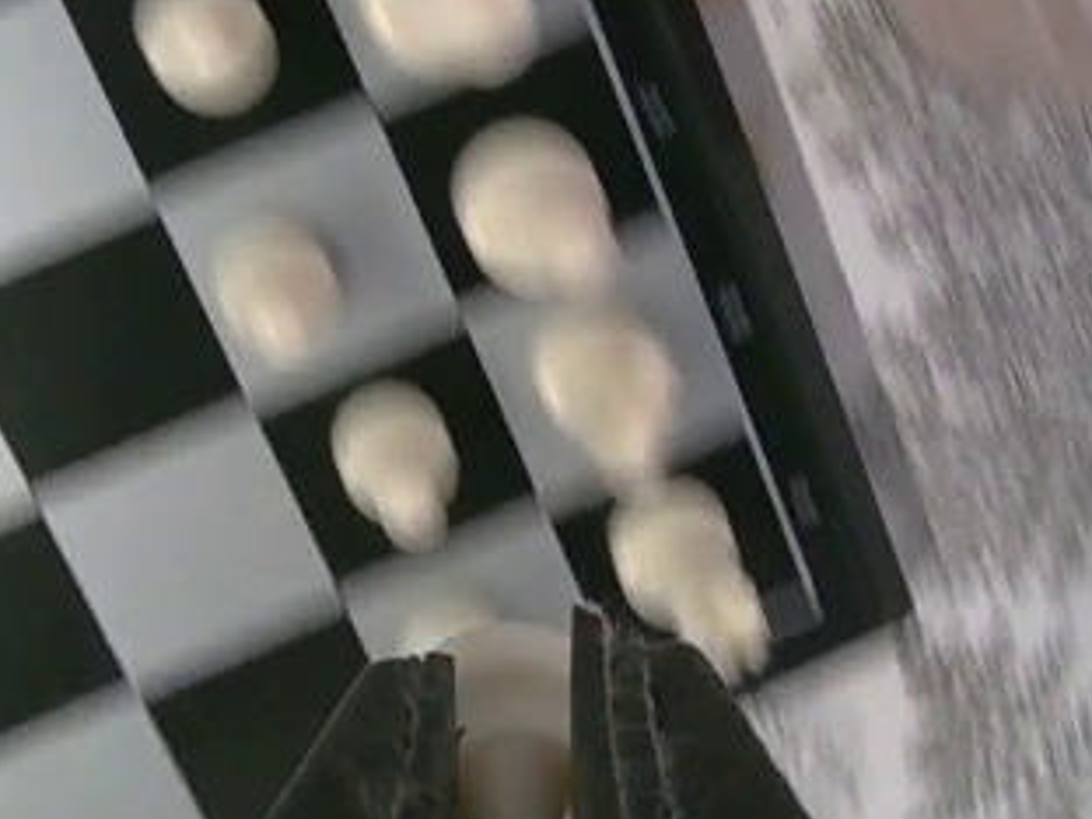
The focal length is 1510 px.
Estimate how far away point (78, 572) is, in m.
0.207
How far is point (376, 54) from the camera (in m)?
0.202
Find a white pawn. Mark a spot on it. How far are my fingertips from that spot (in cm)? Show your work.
Where the fingertips would meet: at (541, 737), depth ~ 9.5 cm
White pawn: at (397, 453), depth ~ 21.0 cm
Forward = object depth - fingertip depth = 21.0 - 9.5 = 11.5 cm
Right of the fingertips ~ -1.8 cm
Down from the fingertips ~ 0.1 cm
Distance = sqrt(forward**2 + right**2 + down**2) = sqrt(11.5**2 + (-1.8)**2 + 0.1**2) = 11.6 cm
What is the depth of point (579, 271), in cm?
20.9
